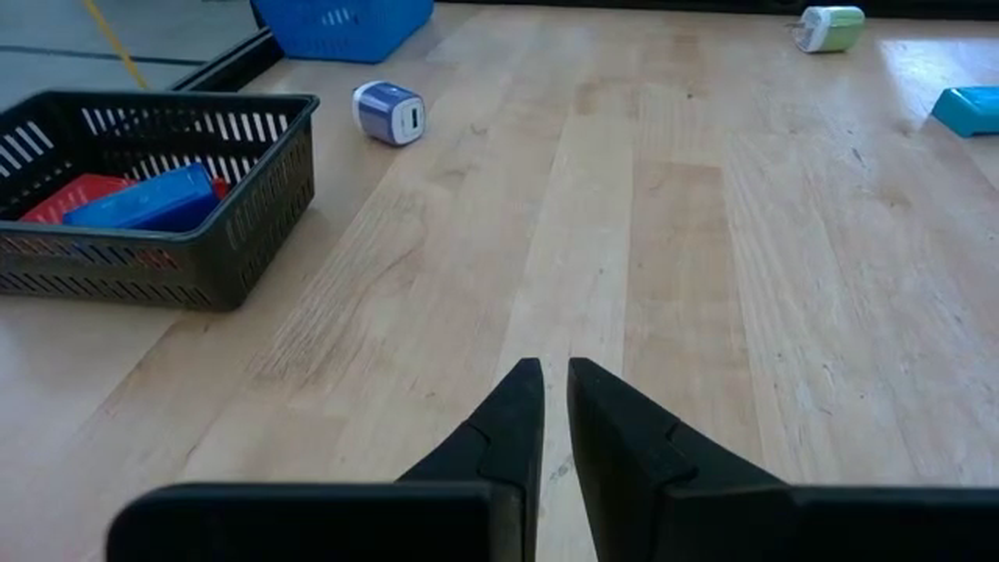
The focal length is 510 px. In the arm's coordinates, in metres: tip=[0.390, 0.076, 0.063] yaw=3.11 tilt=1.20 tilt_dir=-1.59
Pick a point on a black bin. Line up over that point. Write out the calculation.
Black bin: pixel (133, 135)
Spot straight below the gripper: (543, 512)
Offset right in the image ≈ -0.208 m
Offset up in the image ≈ 0.183 m
Image right, in the arm's axes = (cos(yaw), sin(yaw)) = (cos(3.11), sin(3.11)) = (-1.000, 0.032)
Image up, in the arm's axes = (-sin(yaw), cos(yaw)) = (-0.032, -1.000)
Move = offset right * image right + offset up * image up = -0.208 * (-1.000, 0.032) + 0.183 * (-0.032, -1.000) = (0.202, -0.190) m
Target = tip + move = (0.390, 0.076) + (0.202, -0.190) = (0.592, -0.114) m
Length of the move = sqrt(0.202^2 + (-0.190)^2) = 0.277 m
Lined up before moving (within 0.02 m)? 0.277 >= 0.02, so no
